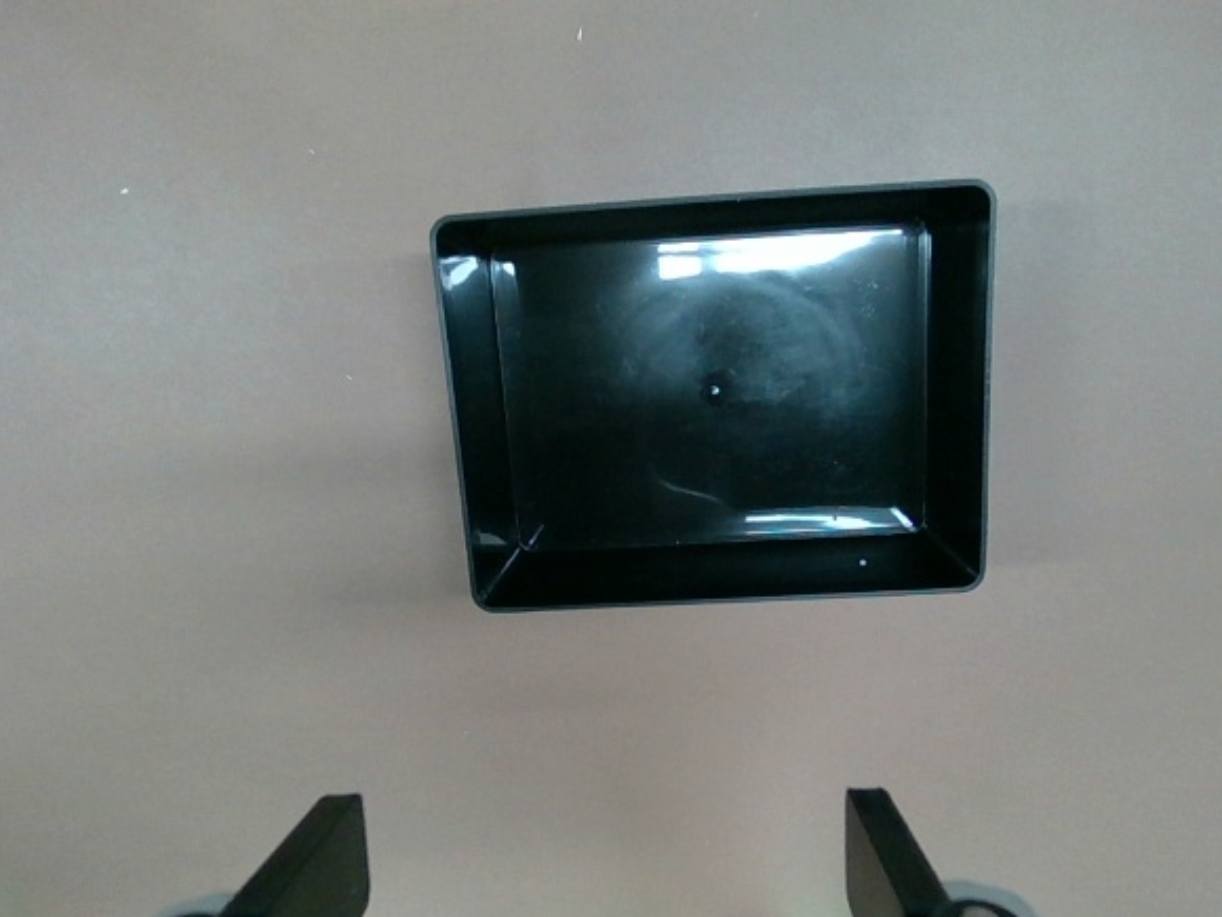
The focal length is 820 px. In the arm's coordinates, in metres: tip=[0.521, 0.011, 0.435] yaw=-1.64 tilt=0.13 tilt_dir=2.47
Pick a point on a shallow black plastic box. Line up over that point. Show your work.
Shallow black plastic box: pixel (719, 399)
Where the gripper would land: (684, 456)
Offset right in the image: about 0.025 m
Offset up in the image: about 0.041 m
Image right, in the arm's axes = (cos(yaw), sin(yaw)) = (cos(-1.64), sin(-1.64)) = (-0.069, -0.998)
Image up, in the arm's axes = (-sin(yaw), cos(yaw)) = (0.998, -0.069)
Move = offset right * image right + offset up * image up = 0.025 * (-0.069, -0.998) + 0.041 * (0.998, -0.069) = (0.039, -0.028) m
Target = tip + move = (0.521, 0.011) + (0.039, -0.028) = (0.560, -0.017) m
Length of the move = sqrt(0.039^2 + (-0.028)^2) = 0.048 m
Lined up before the move (within 0.02 m)? 0.048 >= 0.02, so no
